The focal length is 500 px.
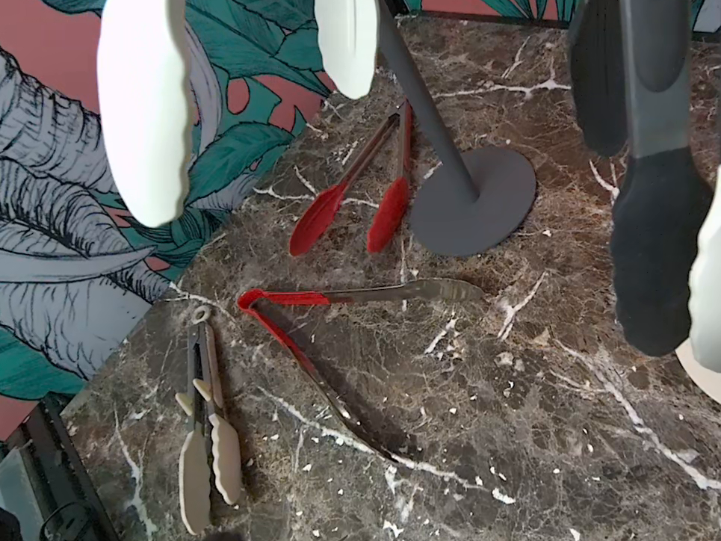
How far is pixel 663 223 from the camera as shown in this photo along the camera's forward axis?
0.454 ft

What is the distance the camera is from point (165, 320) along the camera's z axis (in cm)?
72.5

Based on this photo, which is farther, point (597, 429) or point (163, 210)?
point (597, 429)

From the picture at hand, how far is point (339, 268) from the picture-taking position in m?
0.586

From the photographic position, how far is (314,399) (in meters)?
0.511

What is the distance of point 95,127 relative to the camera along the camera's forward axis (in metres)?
0.704

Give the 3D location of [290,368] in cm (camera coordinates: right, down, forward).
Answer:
(-6.5, 9.4, 55.2)

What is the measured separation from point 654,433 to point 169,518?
45.4 centimetres

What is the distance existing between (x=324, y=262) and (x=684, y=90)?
504mm

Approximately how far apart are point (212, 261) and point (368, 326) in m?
0.301

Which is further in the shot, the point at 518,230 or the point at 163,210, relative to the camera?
the point at 518,230

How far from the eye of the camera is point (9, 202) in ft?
2.258

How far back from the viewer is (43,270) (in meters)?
0.730

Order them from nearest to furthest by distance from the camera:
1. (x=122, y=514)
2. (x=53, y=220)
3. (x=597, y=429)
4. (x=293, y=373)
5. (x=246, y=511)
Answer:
(x=597, y=429) → (x=246, y=511) → (x=293, y=373) → (x=122, y=514) → (x=53, y=220)

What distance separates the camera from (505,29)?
641mm

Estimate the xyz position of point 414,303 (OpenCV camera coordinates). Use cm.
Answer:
(5.6, 3.1, 49.8)

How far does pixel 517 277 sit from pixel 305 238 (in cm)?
28.3

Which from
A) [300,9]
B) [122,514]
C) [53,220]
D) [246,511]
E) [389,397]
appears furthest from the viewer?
[300,9]

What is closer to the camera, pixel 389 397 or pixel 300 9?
pixel 389 397

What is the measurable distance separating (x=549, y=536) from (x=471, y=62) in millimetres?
536

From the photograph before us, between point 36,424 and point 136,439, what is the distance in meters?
0.202

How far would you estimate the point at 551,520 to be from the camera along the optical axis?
0.329 meters

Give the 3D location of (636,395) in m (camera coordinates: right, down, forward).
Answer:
(0.201, 0.086, 0.331)
